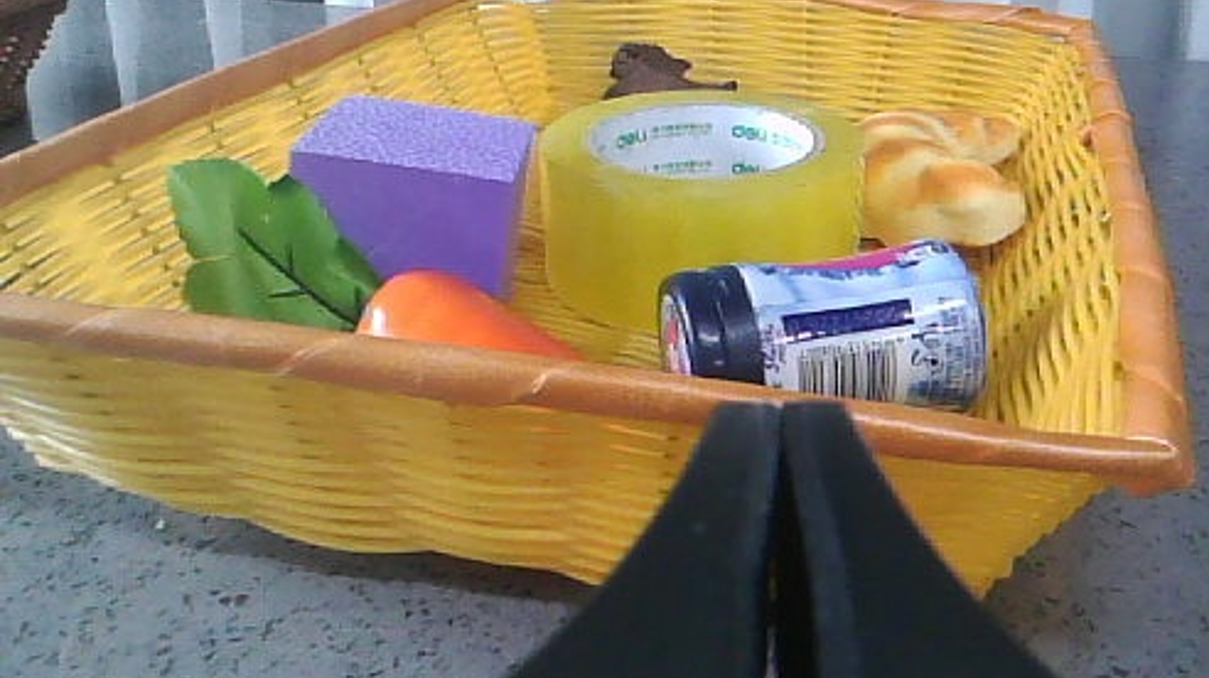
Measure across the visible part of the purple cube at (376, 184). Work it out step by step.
Real size ≈ 6.0 cm
Opposite edges: (290, 170), (520, 209)
Apparent size = sqrt((520 - 290)^2 + (209 - 170)^2) = 233 px
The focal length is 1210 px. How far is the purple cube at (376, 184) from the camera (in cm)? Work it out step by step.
Depth = focal length * real size / apparent size = 1210 * 6.0 / 233 = 31.2 cm
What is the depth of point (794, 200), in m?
0.378
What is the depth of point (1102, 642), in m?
0.275
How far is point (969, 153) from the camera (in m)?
0.488
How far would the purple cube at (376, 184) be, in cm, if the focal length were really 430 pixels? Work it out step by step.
Depth = focal length * real size / apparent size = 430 * 6.0 / 233 = 11.1 cm
